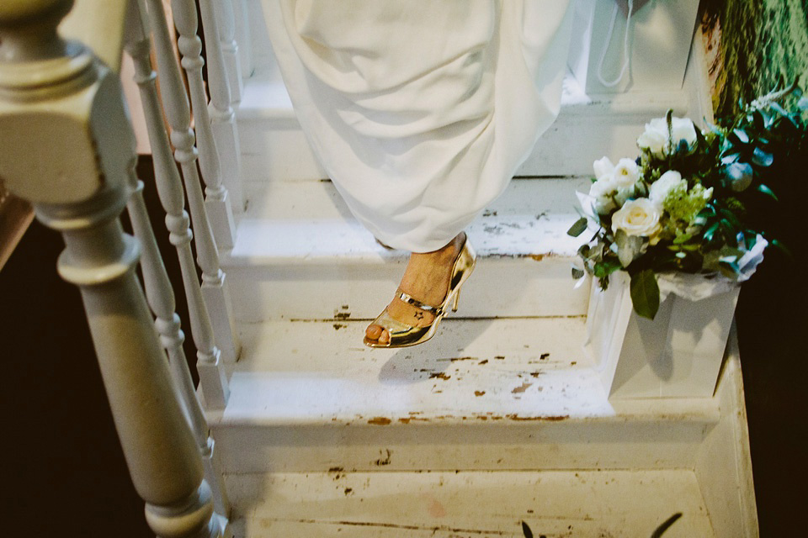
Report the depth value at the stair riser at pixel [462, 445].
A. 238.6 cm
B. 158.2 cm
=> B
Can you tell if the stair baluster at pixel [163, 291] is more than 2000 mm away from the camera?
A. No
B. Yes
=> A
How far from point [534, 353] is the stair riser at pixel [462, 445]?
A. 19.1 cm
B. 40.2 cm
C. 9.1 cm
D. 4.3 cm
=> A
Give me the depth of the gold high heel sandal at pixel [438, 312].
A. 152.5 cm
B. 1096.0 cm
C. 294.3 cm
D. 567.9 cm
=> A
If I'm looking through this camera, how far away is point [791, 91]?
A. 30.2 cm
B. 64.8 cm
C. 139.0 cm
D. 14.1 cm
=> C
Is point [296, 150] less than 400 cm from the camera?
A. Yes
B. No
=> A
